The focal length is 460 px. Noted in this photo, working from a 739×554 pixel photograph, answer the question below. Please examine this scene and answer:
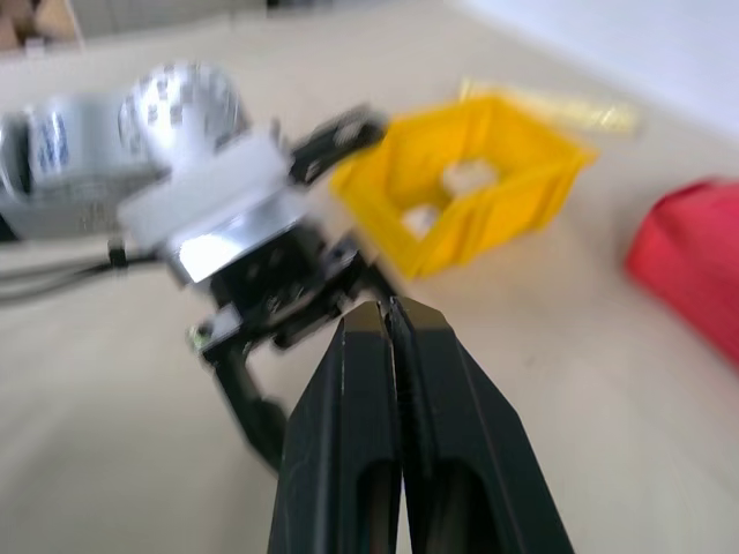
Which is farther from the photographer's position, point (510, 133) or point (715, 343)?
point (510, 133)

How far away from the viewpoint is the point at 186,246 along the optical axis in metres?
0.165

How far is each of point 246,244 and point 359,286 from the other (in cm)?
5.9

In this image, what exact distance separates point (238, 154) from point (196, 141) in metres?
0.019

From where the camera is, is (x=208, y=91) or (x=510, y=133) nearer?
(x=208, y=91)

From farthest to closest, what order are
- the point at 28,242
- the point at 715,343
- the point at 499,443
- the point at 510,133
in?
the point at 510,133
the point at 715,343
the point at 28,242
the point at 499,443

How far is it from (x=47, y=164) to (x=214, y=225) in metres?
0.085

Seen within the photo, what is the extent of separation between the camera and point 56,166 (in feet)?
0.610

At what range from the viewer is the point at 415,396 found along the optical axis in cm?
6.7

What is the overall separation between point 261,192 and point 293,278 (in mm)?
35

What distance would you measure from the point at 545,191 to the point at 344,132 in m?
0.236

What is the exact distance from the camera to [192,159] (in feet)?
0.552

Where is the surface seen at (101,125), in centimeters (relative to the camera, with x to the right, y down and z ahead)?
(-11.0, -6.4, 19.0)

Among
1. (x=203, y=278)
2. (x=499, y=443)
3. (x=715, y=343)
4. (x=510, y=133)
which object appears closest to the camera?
(x=499, y=443)

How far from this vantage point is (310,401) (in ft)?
0.219

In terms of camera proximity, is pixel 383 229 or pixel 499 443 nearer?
pixel 499 443

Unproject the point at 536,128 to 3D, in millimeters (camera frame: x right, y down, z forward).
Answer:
(155, -132, 407)

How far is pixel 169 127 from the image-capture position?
0.174m

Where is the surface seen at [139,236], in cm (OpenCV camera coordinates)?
(-8.2, -1.5, 16.7)

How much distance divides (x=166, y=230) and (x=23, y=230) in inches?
3.79

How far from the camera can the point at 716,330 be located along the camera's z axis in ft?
1.082

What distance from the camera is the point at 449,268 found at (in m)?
0.371

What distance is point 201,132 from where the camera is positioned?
17.3cm
